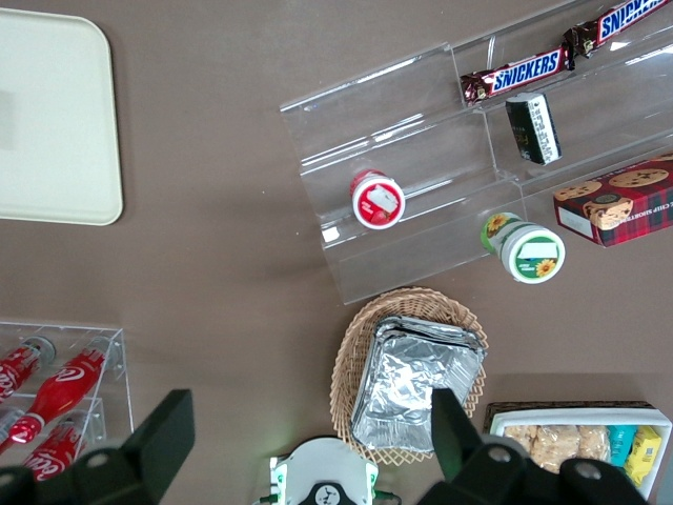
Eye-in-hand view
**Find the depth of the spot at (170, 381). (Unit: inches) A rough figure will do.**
roughly 26in

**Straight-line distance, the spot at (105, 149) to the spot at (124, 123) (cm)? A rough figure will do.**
roughly 4cm

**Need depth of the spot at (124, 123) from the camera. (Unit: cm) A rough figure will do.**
roughly 53cm

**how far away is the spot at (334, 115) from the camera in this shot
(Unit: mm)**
roughly 538mm

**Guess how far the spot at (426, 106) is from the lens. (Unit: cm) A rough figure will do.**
roughly 54cm

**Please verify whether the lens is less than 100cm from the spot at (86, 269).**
yep

